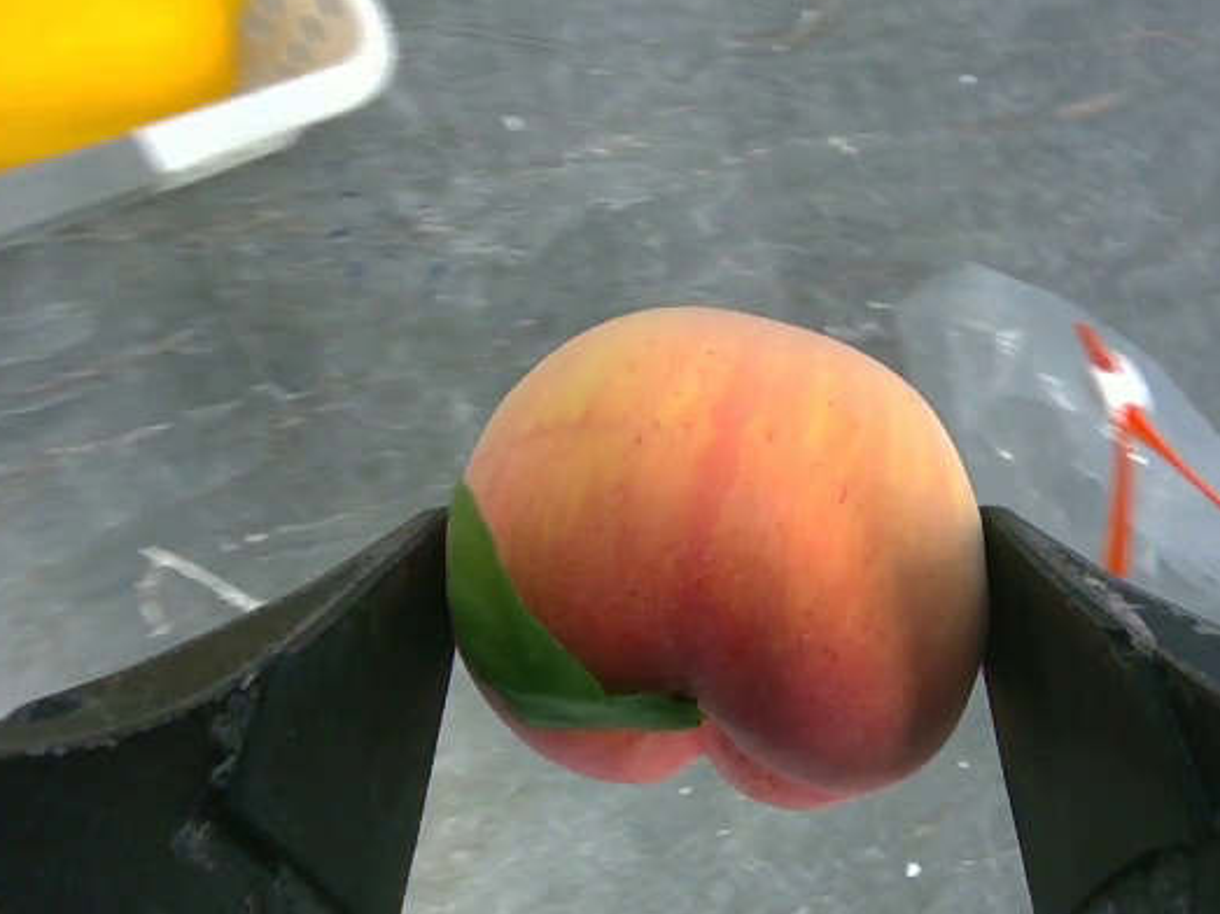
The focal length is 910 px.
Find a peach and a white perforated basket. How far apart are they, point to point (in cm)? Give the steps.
Peach: at (728, 509), depth ≈ 10.6 cm
White perforated basket: at (320, 43), depth ≈ 23.9 cm
Offset in the image plane ≈ 15.3 cm
Depth offset = 23.9 − 10.6 = 13.3 cm
Straight-line distance = √(offset in the image plane² + depth offset²) = √(15.3² + 13.3²) = 20.3 cm
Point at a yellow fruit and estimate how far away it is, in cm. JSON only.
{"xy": [101, 19], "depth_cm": 20.6}
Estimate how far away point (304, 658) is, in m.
0.089
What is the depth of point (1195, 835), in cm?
7.7
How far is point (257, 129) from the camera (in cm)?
20.8
